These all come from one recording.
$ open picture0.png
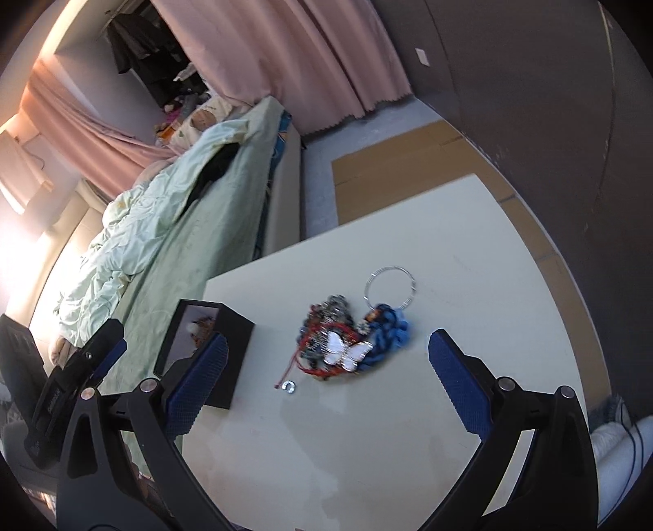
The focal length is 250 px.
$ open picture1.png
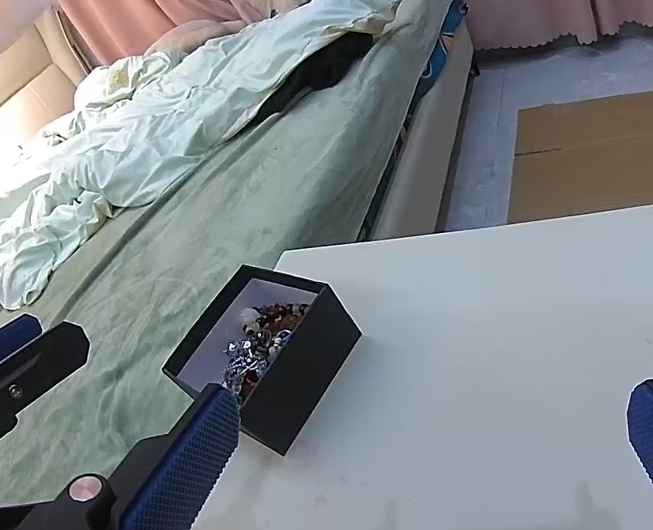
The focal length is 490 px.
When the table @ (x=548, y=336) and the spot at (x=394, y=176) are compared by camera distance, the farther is the spot at (x=394, y=176).
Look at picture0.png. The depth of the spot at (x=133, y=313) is fifty-four centimetres.
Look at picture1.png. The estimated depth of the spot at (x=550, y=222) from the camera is thirty-seven centimetres.
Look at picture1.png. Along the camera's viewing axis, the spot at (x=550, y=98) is one hundred thirty-three centimetres out.
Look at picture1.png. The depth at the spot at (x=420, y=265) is forty-one centimetres.
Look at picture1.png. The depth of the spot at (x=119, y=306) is sixty-three centimetres.
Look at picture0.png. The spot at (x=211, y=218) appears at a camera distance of fifty-eight centimetres.
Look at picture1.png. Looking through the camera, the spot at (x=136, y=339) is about fifty-five centimetres away.
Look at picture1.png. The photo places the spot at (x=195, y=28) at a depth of one hundred seventy-four centimetres.
